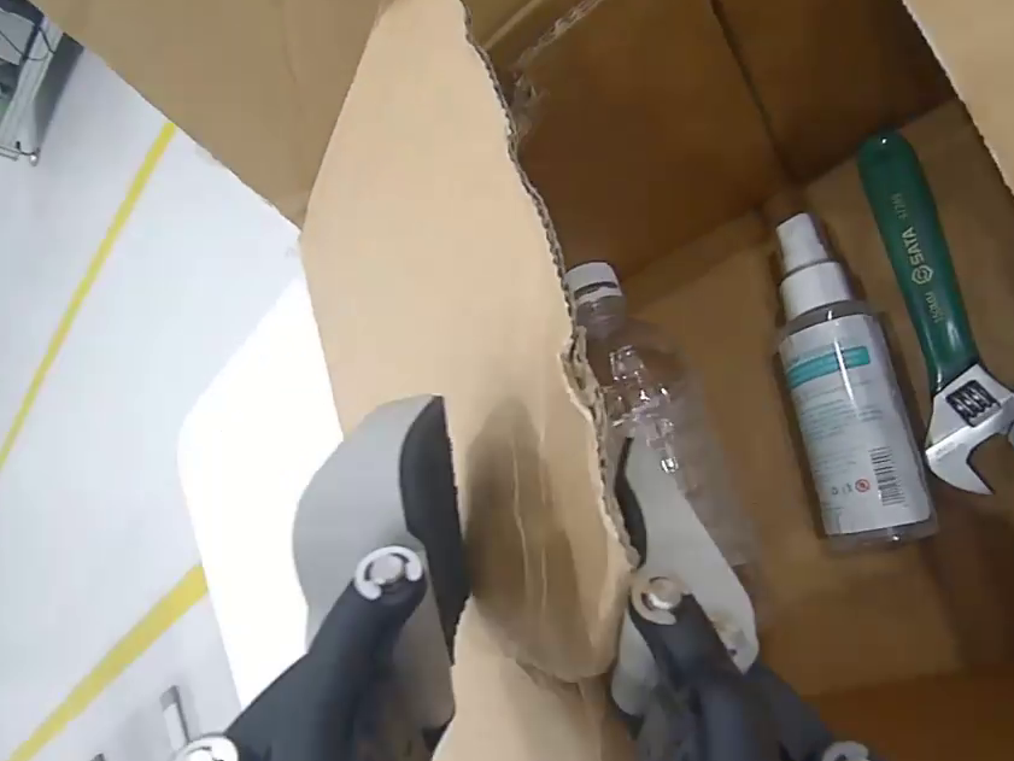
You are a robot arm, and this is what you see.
Question: Along its longest axis, how long is the spray bottle?
Answer: 139 millimeters end to end.

Question: Estimate depth: the green-handled wrench.
Answer: 218 millimeters from the camera.

Question: What distance separates the spray bottle at pixel (845, 405) from the green-handled wrench at pixel (935, 306)?
Answer: It's about 53 millimeters.

